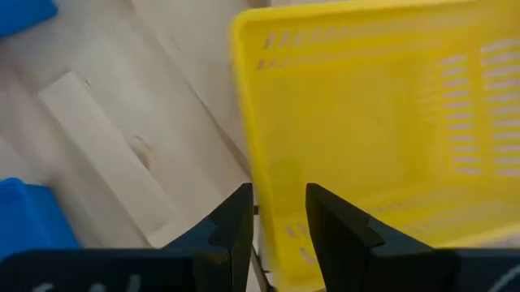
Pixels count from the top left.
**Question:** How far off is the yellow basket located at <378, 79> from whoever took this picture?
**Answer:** 22.4 centimetres

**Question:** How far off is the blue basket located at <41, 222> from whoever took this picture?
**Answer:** 22.3 centimetres

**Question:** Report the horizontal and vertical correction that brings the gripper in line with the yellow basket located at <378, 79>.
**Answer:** right: 9.2 centimetres, up: 3.2 centimetres

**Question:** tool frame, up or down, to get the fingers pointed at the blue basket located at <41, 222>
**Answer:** down

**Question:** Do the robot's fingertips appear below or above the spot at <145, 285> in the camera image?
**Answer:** above

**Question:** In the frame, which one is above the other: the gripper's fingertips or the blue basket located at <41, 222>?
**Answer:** the gripper's fingertips

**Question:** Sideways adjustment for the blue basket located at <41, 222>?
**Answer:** left: 19.6 centimetres

